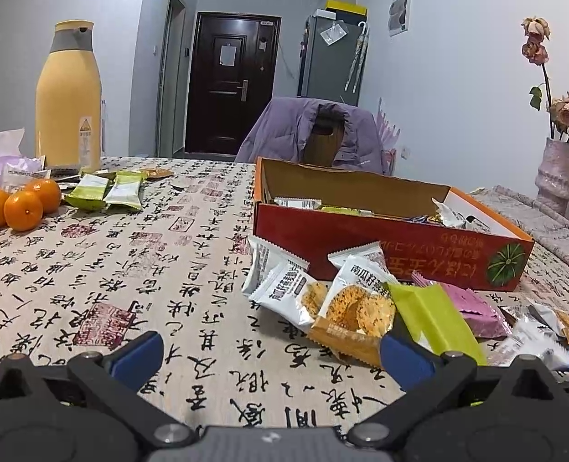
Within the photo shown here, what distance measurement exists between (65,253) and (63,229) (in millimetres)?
67

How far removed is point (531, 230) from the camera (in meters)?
0.595

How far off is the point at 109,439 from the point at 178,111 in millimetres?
4683

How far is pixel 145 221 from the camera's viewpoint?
1.309 feet

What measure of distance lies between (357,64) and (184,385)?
10.780 ft

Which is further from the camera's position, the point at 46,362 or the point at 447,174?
the point at 447,174

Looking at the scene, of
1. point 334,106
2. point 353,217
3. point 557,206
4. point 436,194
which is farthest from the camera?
point 334,106

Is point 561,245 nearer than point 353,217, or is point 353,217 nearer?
point 353,217

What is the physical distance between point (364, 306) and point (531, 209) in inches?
32.47

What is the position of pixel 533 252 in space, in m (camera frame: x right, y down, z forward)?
(0.461, 0.032, 0.507)

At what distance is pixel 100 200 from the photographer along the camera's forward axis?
0.403m

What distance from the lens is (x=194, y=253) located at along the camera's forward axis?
1.119ft

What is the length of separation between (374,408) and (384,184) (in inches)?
15.52

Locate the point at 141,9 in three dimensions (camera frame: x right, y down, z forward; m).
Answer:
(-1.137, -1.835, 2.174)

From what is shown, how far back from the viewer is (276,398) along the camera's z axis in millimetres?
182

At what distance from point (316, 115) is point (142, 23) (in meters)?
2.105

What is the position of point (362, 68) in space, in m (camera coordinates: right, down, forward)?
(0.741, -1.544, 2.918)

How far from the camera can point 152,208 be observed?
447mm

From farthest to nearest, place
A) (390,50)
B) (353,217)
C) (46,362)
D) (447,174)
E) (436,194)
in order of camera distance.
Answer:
(390,50)
(447,174)
(436,194)
(353,217)
(46,362)

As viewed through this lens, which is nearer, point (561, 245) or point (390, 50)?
point (561, 245)

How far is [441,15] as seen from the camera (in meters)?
1.502

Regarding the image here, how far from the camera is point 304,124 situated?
1285 millimetres

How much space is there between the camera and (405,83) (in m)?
2.047
